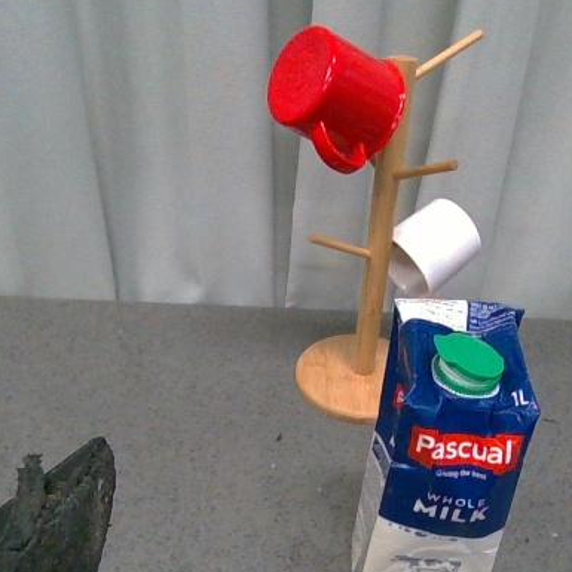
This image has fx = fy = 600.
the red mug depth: 0.379 meters
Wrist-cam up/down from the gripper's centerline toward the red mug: up
